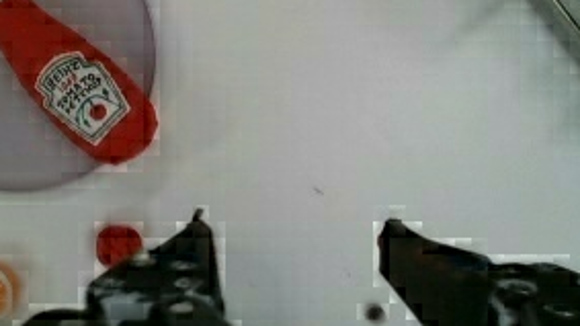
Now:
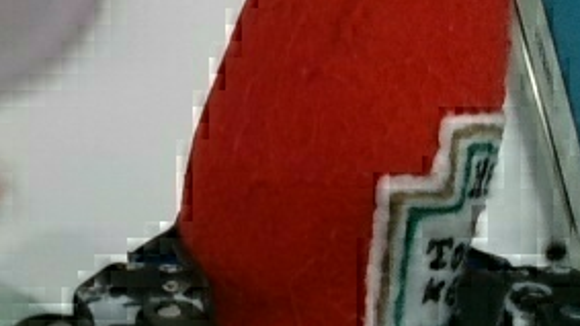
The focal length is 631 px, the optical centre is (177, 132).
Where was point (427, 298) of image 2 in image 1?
moved
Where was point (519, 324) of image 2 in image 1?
on the gripper
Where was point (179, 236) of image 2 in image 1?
on the gripper
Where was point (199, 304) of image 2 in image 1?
on the gripper
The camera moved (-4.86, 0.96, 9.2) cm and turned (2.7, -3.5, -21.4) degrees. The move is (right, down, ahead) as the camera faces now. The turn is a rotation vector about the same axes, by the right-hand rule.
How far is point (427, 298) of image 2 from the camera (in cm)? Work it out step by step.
Match in image 1: it moved, so can't triangulate
Depth by eye ≈ 12.4 cm
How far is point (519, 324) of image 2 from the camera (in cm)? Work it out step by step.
Match in image 1: it moves with the camera, so can't triangulate
Depth by eye ≈ 11.6 cm
